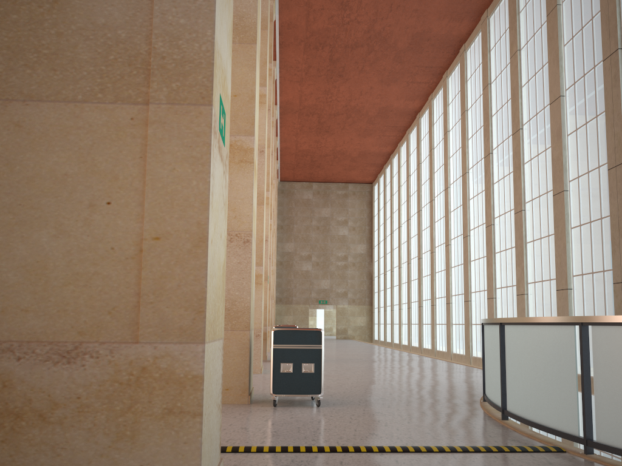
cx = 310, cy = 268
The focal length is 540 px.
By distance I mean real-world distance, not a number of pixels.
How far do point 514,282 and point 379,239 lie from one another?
32351mm

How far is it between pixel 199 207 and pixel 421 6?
26106mm

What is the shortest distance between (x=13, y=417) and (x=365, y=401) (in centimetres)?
811

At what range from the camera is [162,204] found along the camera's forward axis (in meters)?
4.59

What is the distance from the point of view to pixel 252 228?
37.4ft

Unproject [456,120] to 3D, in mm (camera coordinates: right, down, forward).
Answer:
(8561, -8705, 31632)

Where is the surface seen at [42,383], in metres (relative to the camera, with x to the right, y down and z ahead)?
(-2.19, 0.94, 4.38)

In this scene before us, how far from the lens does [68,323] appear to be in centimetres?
447

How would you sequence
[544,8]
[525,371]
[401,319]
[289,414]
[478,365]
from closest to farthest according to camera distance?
[525,371], [289,414], [544,8], [478,365], [401,319]

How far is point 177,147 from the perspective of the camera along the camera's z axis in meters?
4.65

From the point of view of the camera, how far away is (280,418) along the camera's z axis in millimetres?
9277

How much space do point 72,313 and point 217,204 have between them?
5.27 ft

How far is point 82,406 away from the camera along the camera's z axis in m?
4.38

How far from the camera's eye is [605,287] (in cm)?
1677

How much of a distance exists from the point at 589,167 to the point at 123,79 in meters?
17.1

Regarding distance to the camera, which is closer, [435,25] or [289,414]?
[289,414]

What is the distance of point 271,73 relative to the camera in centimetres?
2538

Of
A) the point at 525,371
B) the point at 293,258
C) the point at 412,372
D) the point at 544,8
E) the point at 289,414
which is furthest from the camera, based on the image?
the point at 293,258

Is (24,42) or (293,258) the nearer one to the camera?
(24,42)

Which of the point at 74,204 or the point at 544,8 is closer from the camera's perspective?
the point at 74,204

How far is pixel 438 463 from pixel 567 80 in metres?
17.5

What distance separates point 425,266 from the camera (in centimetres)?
3790

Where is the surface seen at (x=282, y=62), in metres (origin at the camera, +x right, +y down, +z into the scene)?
(-1.74, -12.44, 32.43)
